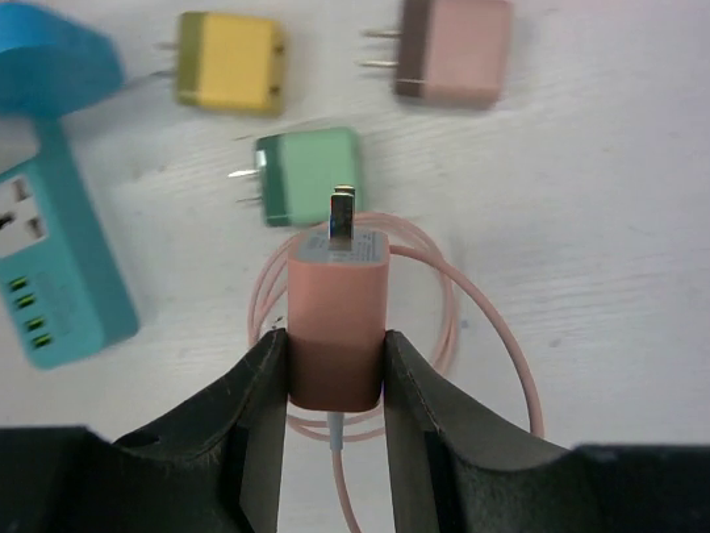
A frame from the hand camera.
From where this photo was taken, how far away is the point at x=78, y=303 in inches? 9.9 inches
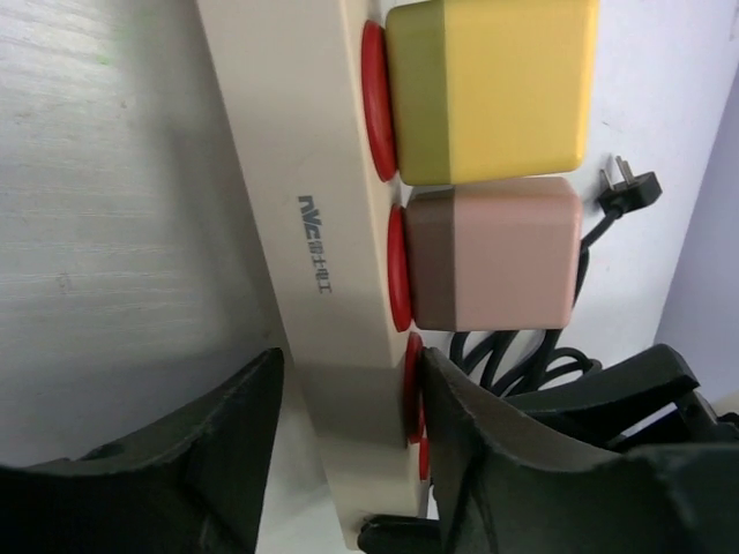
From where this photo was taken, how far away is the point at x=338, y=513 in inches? 6.0 inches
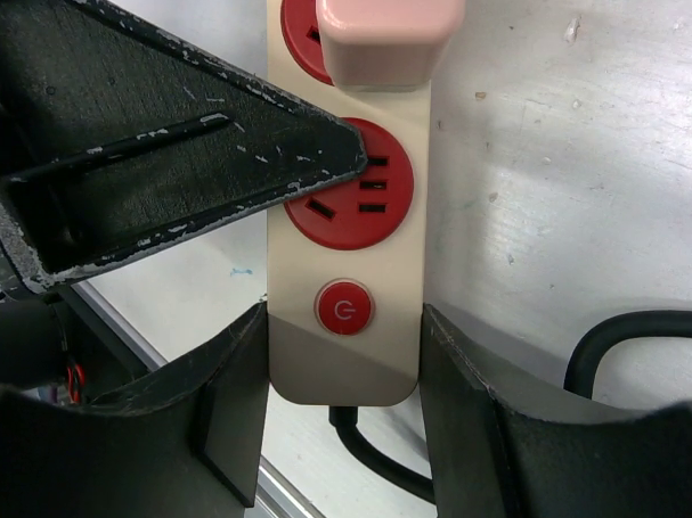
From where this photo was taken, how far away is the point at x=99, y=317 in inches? 12.1 inches
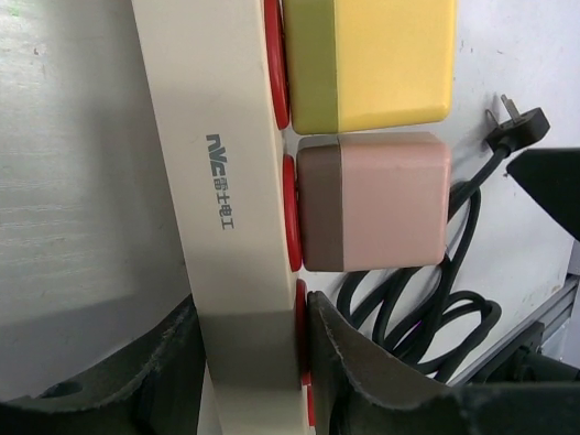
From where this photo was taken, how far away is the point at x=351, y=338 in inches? 4.0 inches
